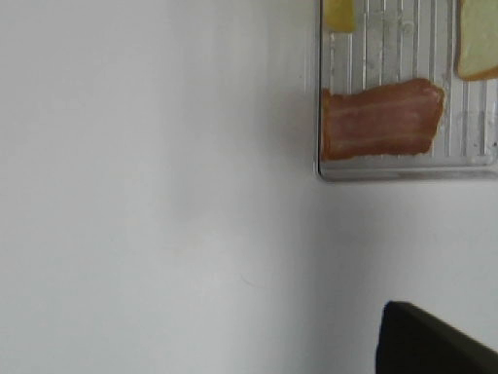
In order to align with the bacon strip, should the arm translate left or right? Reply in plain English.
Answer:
Looks like right.
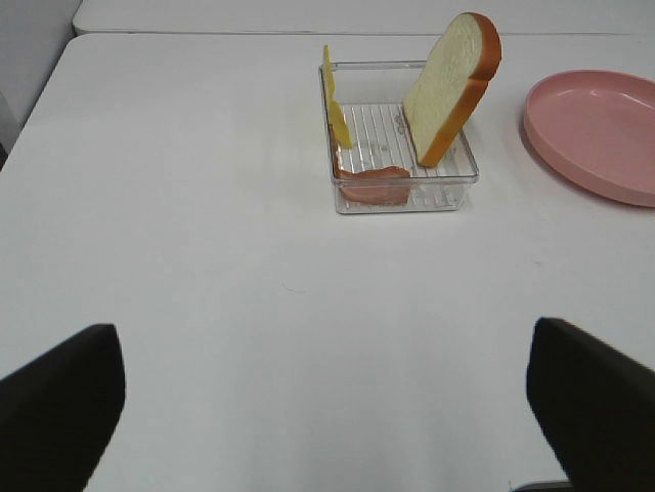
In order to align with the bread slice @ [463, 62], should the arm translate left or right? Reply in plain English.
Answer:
Looks like right.
